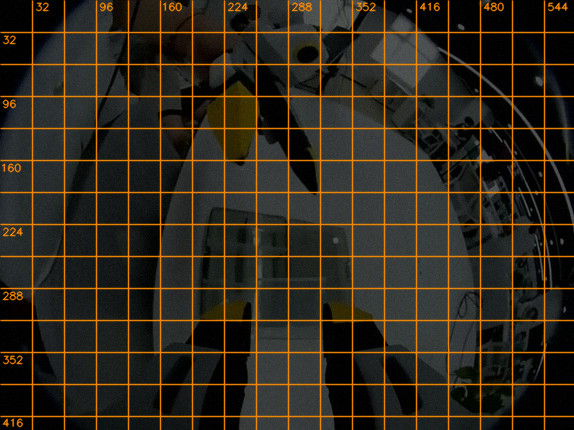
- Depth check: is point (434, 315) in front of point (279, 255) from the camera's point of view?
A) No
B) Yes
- A)
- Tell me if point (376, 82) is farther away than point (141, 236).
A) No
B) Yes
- B)
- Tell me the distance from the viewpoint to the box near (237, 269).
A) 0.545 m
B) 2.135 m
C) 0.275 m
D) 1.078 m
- C)
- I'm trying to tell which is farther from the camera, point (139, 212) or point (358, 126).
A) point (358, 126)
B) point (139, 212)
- A)
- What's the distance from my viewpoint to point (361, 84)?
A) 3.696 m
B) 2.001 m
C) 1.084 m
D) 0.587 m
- A)
